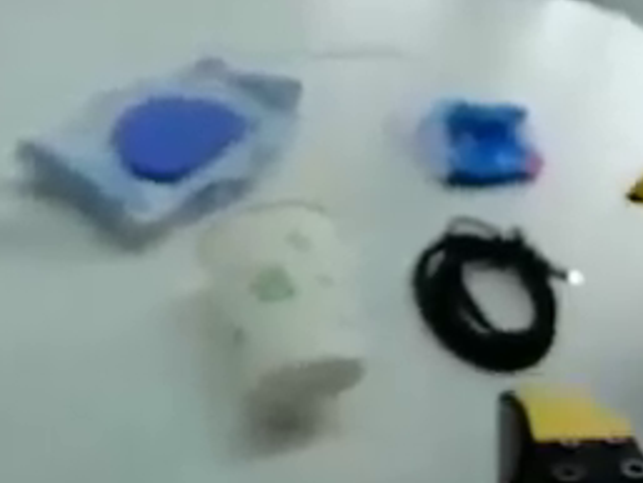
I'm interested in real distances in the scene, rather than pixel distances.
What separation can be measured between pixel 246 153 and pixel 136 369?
0.188 m

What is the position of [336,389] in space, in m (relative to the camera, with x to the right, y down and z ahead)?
(0.008, 0.065, 0.231)

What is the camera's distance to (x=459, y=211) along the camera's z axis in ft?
1.331

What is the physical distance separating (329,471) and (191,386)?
0.075m

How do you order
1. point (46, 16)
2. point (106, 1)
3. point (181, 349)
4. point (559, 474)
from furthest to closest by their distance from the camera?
point (106, 1)
point (46, 16)
point (181, 349)
point (559, 474)

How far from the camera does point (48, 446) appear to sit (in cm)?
19.1

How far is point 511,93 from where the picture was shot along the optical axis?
0.644m

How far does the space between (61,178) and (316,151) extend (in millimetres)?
199

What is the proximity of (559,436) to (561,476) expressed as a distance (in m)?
0.012

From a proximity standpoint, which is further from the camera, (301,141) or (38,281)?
(301,141)

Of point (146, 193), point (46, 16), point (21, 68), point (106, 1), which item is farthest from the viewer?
point (106, 1)

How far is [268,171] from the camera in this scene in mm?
379

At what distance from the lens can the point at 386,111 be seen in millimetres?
500

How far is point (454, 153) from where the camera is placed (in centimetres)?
42.8

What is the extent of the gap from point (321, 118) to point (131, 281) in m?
0.247

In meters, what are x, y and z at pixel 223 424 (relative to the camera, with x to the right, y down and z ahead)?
(-0.041, 0.083, 0.228)

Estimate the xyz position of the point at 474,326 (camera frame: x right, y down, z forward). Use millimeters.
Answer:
(90, 50, 301)

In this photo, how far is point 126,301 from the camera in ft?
0.856

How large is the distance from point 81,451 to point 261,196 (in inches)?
8.22

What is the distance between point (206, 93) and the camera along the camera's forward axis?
16.07 inches

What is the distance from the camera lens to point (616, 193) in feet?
1.690

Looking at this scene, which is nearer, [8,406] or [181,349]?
[8,406]
